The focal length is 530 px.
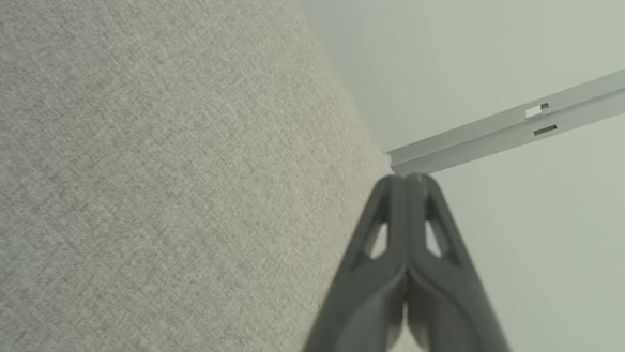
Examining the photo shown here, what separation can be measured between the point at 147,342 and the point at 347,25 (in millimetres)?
601

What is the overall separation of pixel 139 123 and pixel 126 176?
25mm

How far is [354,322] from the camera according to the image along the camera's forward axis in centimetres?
6.8

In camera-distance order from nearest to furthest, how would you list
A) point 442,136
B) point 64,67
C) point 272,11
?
point 64,67 → point 272,11 → point 442,136

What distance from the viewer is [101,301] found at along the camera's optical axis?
0.599 ft

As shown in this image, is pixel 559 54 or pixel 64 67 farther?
pixel 559 54

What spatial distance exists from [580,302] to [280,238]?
0.862 m

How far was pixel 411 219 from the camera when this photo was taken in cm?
8.6

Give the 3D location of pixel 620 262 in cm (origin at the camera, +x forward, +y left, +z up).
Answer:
(85.0, -54.3, -15.5)

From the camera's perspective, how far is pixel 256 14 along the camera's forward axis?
1.081 feet

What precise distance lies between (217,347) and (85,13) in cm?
14.1

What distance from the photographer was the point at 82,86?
0.202 metres

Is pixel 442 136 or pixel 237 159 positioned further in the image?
pixel 442 136

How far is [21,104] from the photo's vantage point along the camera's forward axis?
181 mm

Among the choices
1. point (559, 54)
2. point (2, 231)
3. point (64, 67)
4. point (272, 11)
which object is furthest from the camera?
point (559, 54)

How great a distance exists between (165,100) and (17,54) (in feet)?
0.201

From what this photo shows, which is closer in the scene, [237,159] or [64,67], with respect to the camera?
[64,67]

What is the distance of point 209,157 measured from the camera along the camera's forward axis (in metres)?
0.247

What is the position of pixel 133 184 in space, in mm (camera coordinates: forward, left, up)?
(207, 66, -3)

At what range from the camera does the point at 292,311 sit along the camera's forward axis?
0.855 feet

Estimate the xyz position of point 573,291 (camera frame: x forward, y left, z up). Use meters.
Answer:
(0.914, -0.487, -0.217)

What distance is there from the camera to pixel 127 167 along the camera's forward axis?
0.680ft

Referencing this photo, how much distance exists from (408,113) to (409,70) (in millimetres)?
73
